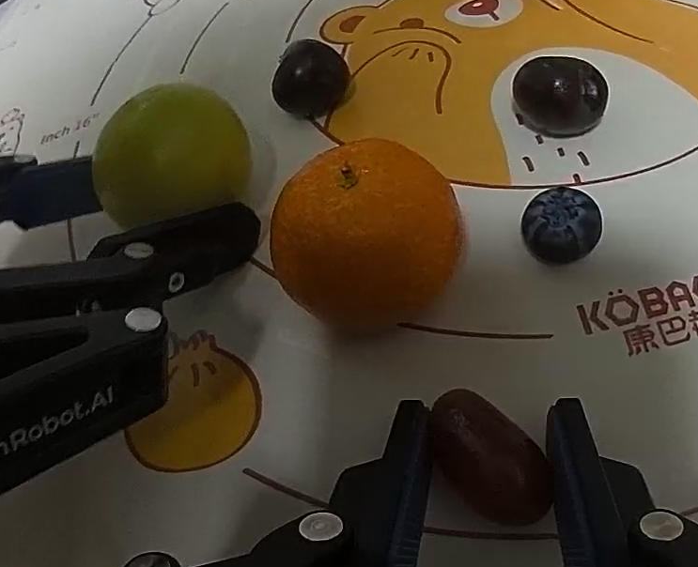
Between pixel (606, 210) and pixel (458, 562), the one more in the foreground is pixel (458, 562).
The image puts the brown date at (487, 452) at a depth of 10.7 centimeters.
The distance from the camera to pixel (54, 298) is 10.6 centimeters.
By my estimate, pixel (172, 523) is 13.5 centimeters from the camera.
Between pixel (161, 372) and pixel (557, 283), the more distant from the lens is pixel (557, 283).
